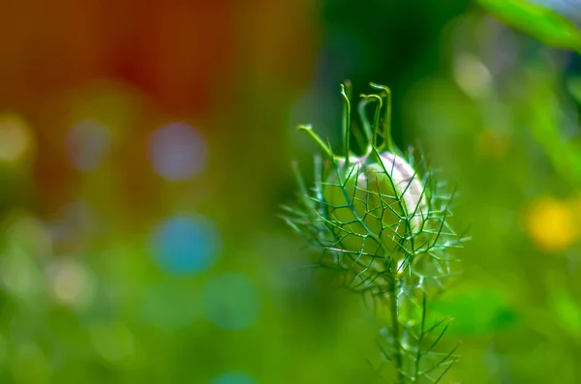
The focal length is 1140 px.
The distance between the lens and the spot at 354,194 is 251 millimetres.
The distance between the lens and the nigella seed pod at 383,235 is 253 millimetres.
distance from the seed pod at 375,205 to the nigella seed pod at 383,235 is roughly 7 millimetres
Of the spot at 562,153 and the seed pod at 375,205, the camera is farther from the spot at 562,153.
